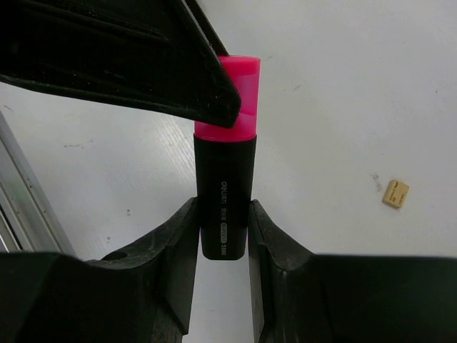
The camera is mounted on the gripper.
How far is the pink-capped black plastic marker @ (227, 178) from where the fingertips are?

0.03 m from the fingertips.

